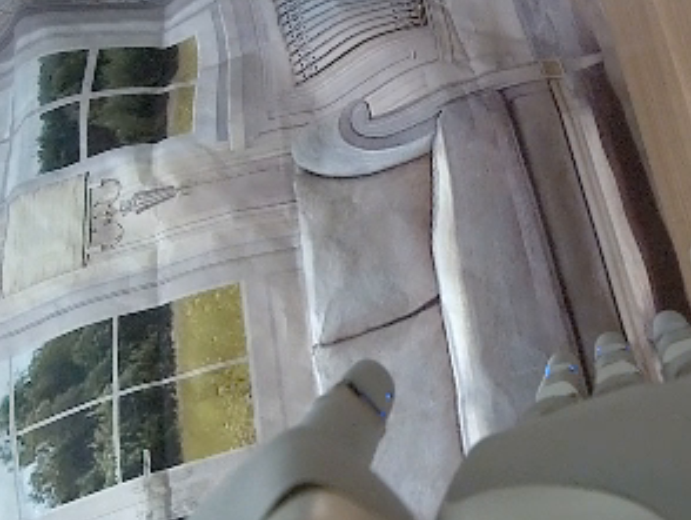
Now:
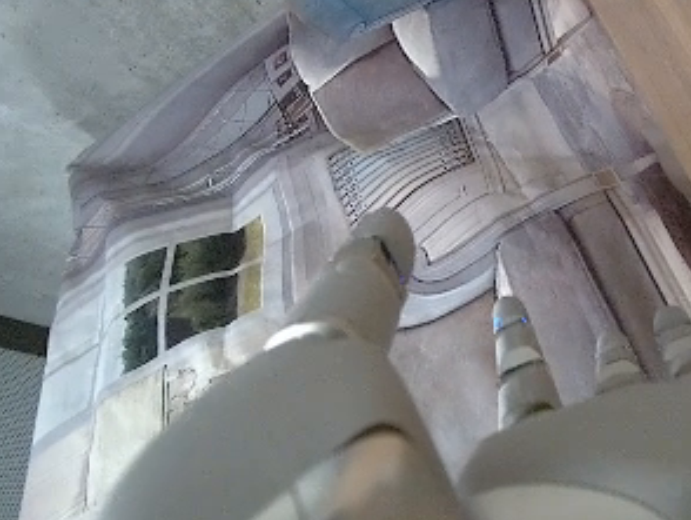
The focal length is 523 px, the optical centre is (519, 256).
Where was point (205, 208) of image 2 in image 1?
[133, 15]
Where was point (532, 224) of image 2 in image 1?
[475, 99]
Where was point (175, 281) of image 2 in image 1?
[97, 87]
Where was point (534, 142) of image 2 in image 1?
[489, 17]
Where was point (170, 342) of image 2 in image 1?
[92, 149]
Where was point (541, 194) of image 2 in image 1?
[488, 71]
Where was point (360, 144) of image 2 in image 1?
out of view
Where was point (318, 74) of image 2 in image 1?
out of view
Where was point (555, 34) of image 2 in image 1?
out of view
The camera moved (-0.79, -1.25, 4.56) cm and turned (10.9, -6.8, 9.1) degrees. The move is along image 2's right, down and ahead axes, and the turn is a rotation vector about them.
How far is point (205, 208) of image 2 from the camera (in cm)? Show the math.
Same point in image 1: (133, 15)
Lens distortion: small, but non-square pixels can throw off triangulation
Depth by eye ~ 76.8 cm
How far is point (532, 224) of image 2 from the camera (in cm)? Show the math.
Same point in image 1: (475, 99)
Lens distortion: small, but non-square pixels can throw off triangulation
Depth by eye ~ 54.7 cm
